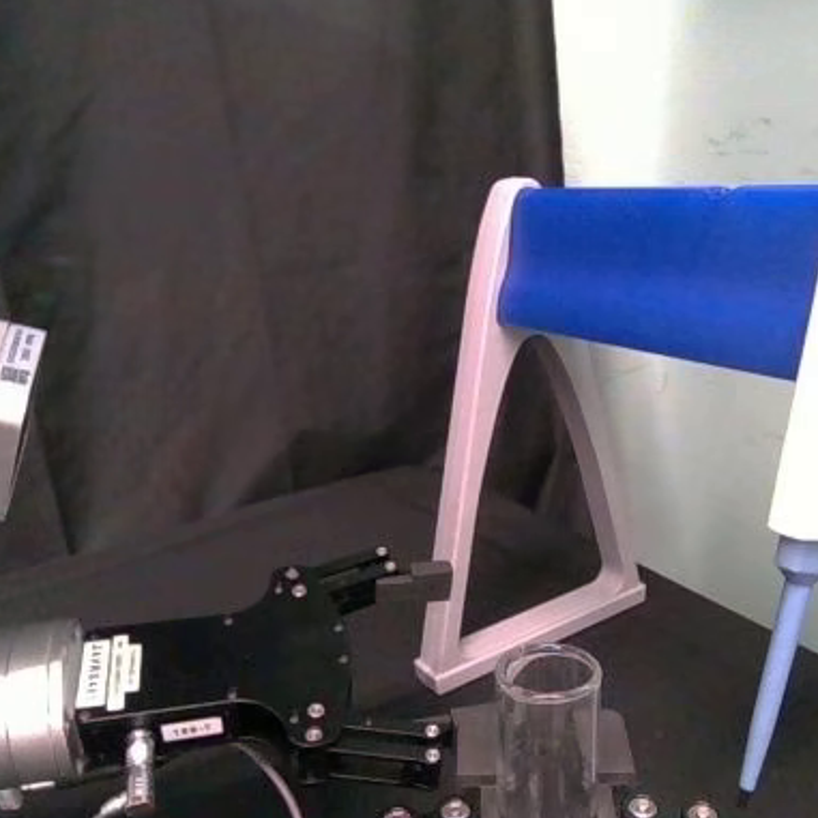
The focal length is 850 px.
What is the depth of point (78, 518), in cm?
69.7
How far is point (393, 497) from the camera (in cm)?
77.2
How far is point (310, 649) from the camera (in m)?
0.325
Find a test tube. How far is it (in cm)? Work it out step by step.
Position in the image: (548, 683)
Endpoints: (499, 777), (595, 777)
Apparent size = 595 − 499 = 96 px
True size ≈ 1.6 cm
Distance = focal length × true size / apparent size = 850 × 1.6 / 96 = 14.2 cm
